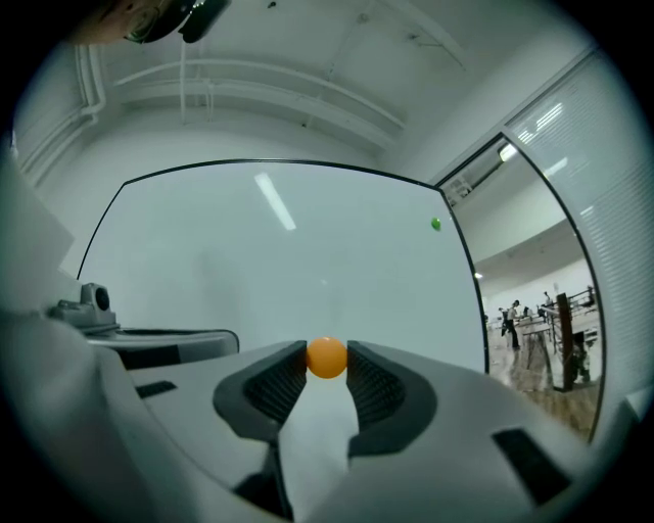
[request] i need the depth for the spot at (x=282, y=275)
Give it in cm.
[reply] 24 cm
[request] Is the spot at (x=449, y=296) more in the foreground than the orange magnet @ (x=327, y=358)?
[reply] no
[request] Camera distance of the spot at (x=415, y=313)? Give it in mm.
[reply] 245 mm
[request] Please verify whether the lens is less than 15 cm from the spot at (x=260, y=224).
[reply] no
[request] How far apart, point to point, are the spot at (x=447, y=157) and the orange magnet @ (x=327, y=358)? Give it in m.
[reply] 1.57 m
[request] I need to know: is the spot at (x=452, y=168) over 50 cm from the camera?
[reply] yes
